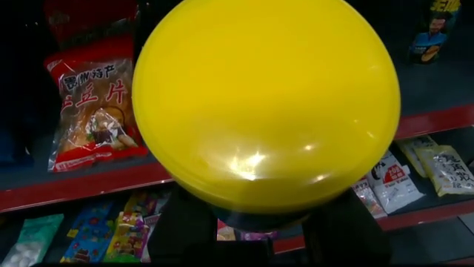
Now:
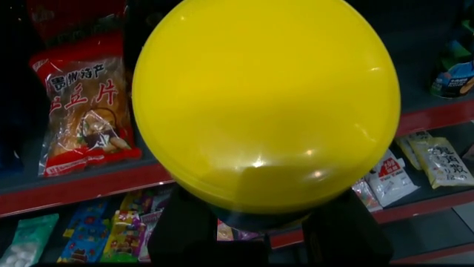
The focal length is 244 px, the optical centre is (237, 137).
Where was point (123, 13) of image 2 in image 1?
[134, 18]
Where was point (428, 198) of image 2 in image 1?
[433, 206]
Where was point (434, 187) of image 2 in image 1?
[440, 195]
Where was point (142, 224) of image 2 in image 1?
[145, 226]
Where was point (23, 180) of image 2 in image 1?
[33, 175]
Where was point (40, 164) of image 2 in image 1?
[50, 160]
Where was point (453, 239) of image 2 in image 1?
[462, 251]
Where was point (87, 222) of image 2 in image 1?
[91, 222]
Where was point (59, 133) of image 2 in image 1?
[69, 129]
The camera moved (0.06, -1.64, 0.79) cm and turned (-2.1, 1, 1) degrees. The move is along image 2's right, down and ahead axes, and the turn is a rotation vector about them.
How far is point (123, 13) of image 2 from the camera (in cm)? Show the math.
Same point in image 1: (134, 18)
Lens distortion: small
With the camera's turn undone = (134, 18) rotated by (2.1, -1, -1) degrees = (125, 8)
Parallax in y = 8 - 13 = -5 px, too small to triangulate
Depth ≈ 50.8 cm
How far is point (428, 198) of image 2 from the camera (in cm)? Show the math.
Same point in image 1: (433, 206)
Lens distortion: small
With the camera's turn undone = (433, 206) rotated by (2.1, -1, -1) degrees = (425, 192)
Parallax in y = 192 - 198 = -6 px, too small to triangulate
Depth ≈ 73.3 cm
